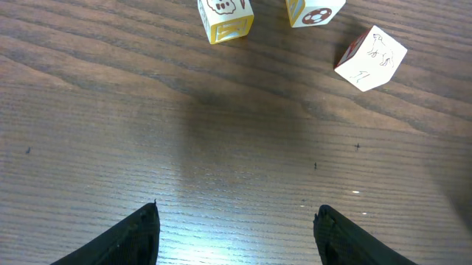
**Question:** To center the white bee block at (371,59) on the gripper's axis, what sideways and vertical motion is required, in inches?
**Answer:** right by 3.6, up by 1.8

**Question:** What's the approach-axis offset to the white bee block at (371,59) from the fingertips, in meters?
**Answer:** 0.097

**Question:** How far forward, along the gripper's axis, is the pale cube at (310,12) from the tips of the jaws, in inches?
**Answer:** 4.7

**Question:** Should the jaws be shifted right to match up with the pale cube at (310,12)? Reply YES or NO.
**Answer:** YES

